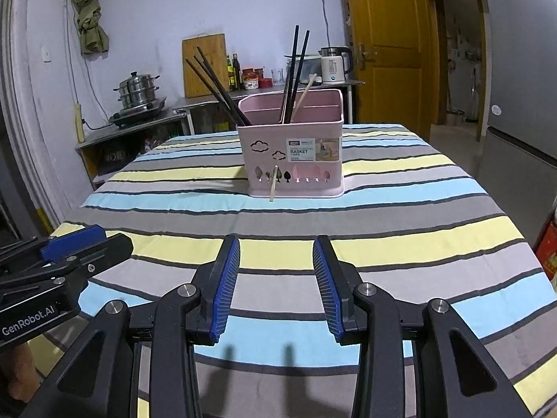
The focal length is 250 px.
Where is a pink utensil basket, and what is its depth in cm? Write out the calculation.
Pixel: (306, 151)
Endpoints: (240, 144), (341, 143)
Apparent size = sqrt((341 - 240)^2 + (144 - 143)^2) = 101 px
Actual size ≈ 13.8 cm
Distance = focal length * actual size / apparent size = 250 * 13.8 / 101 = 34.2 cm
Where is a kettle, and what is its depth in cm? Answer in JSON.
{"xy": [333, 63], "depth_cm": 136.9}
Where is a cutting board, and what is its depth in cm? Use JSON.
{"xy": [214, 47], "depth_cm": 151.7}
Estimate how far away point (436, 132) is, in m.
2.60
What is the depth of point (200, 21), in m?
1.46
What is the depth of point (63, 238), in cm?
13.4
